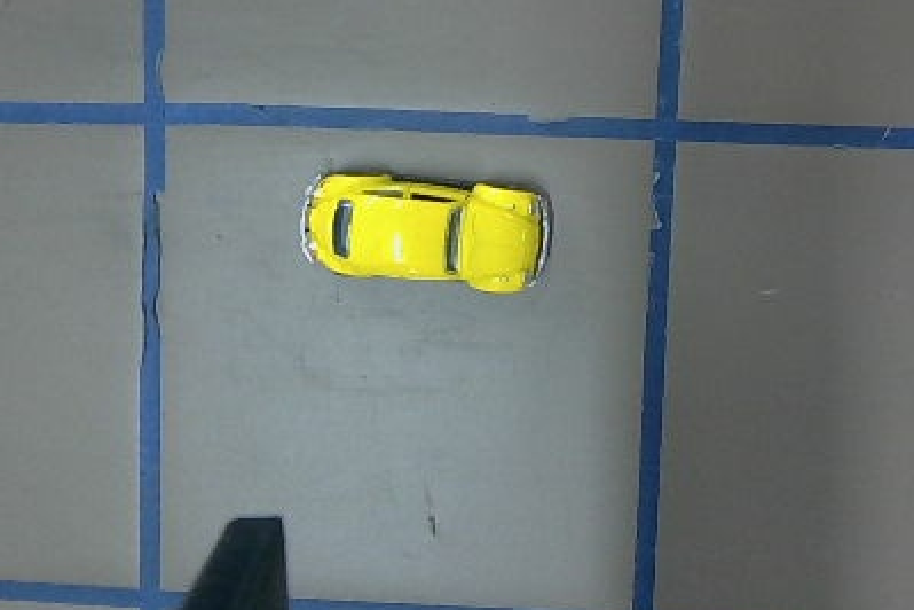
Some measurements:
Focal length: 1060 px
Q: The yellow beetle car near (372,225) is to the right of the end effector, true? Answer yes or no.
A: No.
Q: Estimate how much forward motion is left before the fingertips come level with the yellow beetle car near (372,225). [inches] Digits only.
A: 12.0
